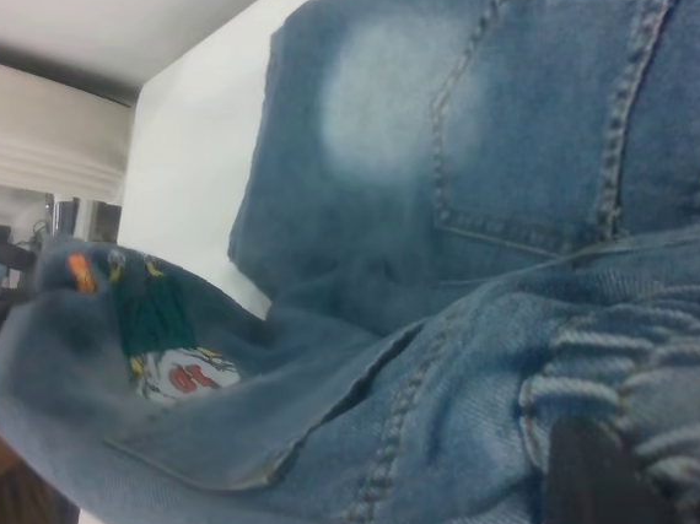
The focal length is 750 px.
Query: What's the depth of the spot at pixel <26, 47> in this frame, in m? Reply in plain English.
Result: From where the picture was taken, the spot at pixel <26, 47> is about 0.939 meters away.
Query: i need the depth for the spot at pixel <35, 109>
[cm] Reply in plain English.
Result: The camera is separated from the spot at pixel <35, 109> by 98.4 centimeters.
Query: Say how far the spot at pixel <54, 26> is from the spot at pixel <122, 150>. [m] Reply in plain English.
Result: The direct distance between the spot at pixel <54, 26> and the spot at pixel <122, 150> works out to 0.210 meters.
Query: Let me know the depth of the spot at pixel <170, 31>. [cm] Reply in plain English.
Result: The distance from the camera to the spot at pixel <170, 31> is 82.8 centimeters.
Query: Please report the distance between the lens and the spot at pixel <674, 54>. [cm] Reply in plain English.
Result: In camera coordinates, the spot at pixel <674, 54> has a depth of 28.2 centimeters.
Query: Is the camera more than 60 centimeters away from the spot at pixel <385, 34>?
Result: No.
